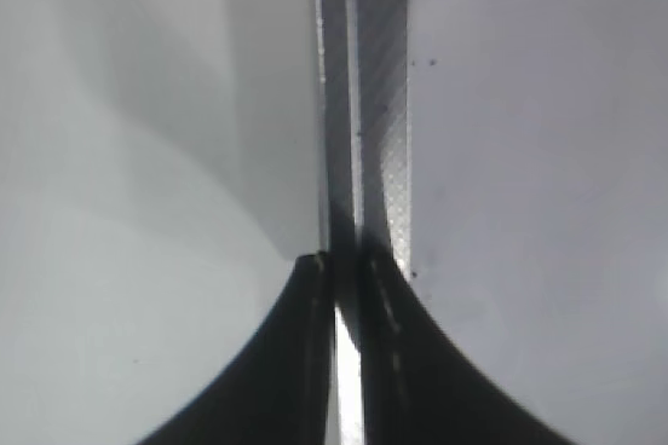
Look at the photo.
Given the gripper's current pointing direction, how far ahead of the fingertips is the metal frame strip at column 367, row 55 in m? Number only. 0.010
Give the lateral move that would center the gripper on the metal frame strip at column 367, row 55. (Unit: m) Number only. Positive means left. -0.003
How much up or down, in gripper terms, separates the jaws' aim from the metal frame strip at column 367, row 55 in m? Number only. Positive means down. -0.051
